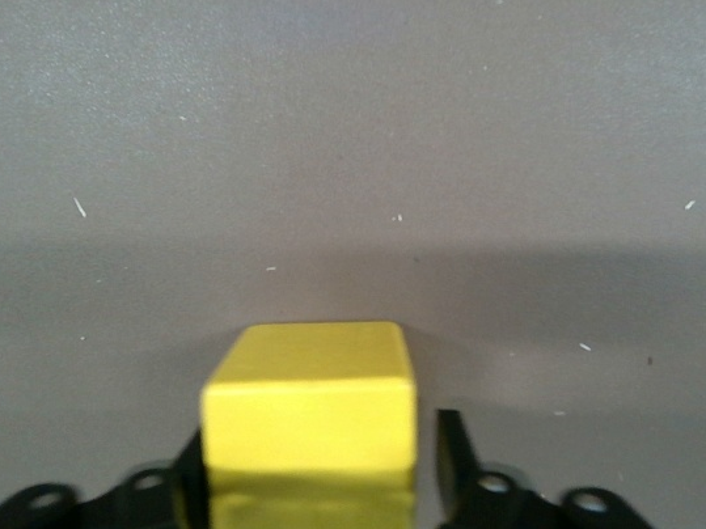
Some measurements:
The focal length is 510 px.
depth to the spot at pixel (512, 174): 15.4 cm
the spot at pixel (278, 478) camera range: 12.1 cm
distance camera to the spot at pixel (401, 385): 11.7 cm
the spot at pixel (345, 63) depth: 15.0 cm
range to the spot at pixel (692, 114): 14.8 cm
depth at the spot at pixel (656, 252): 15.6 cm
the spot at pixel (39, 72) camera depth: 15.5 cm
